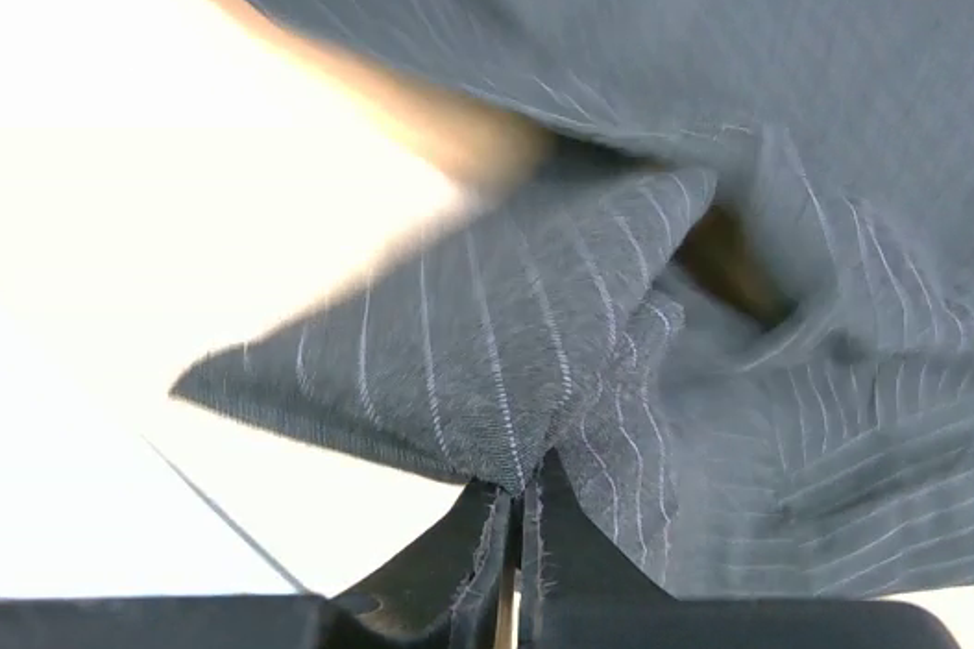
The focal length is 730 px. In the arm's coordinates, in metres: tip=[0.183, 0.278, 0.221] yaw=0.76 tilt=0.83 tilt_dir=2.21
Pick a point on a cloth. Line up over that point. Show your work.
Cloth: at (906, 95)
Going straight down, the gripper lands at: (491, 391)
Offset right in the image: about 0.200 m
Offset up in the image: about 0.137 m
Image right, in the arm's axes = (cos(yaw), sin(yaw)) = (cos(0.76), sin(0.76)) = (0.725, 0.689)
Image up, in the arm's axes = (-sin(yaw), cos(yaw)) = (-0.689, 0.725)
Move = offset right * image right + offset up * image up = 0.200 * (0.725, 0.689) + 0.137 * (-0.689, 0.725) = (0.051, 0.237) m
Target = tip + move = (0.183, 0.278) + (0.051, 0.237) = (0.234, 0.515) m
Distance to move = sqrt(0.051^2 + 0.237^2) = 0.242 m
Lined up already (within 0.02 m)? 0.242 >= 0.02, so no
